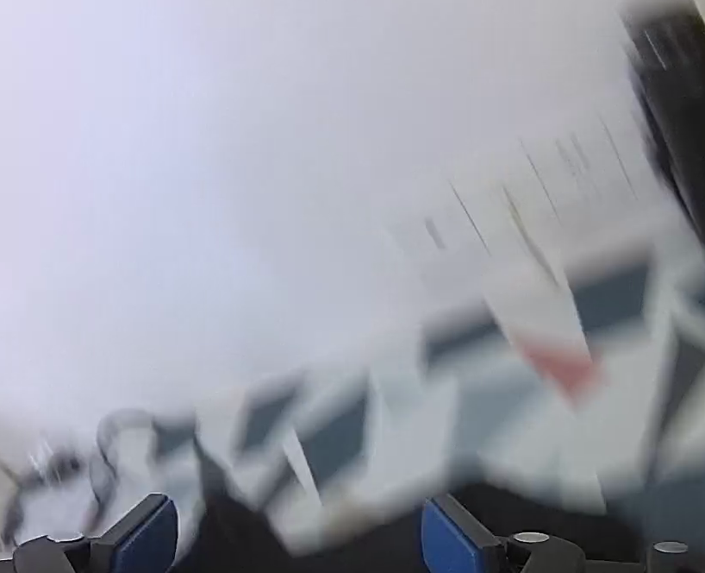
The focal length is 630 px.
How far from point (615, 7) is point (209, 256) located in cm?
54.9

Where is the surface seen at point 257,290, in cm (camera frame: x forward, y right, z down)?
(80.6, -11.9, 0.4)

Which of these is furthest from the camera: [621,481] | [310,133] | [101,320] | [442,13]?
[101,320]

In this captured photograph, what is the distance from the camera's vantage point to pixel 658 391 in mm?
497

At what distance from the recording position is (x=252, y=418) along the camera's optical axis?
84.4cm

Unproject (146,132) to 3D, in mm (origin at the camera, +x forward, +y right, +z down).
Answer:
(702, -232, -180)

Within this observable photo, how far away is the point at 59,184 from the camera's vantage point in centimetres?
75.3

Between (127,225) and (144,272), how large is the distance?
2.77 inches

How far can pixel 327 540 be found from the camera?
0.585 metres

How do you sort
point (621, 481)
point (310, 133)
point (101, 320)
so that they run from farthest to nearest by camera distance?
point (101, 320) → point (310, 133) → point (621, 481)

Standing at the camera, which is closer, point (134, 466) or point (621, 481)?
point (621, 481)

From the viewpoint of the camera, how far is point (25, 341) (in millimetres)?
915

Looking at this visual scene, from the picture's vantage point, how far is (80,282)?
2.745 ft

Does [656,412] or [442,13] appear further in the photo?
[442,13]

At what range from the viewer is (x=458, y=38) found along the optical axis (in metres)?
0.602

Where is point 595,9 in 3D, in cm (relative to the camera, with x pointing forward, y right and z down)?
(56.0, 23.9, -27.3)

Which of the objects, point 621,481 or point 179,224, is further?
point 179,224

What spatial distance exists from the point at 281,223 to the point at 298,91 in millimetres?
164

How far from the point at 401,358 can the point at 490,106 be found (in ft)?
1.015

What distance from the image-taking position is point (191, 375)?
2.959 ft

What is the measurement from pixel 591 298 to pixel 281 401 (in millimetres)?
419

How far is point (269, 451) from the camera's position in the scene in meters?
0.761

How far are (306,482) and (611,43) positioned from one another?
55.9cm
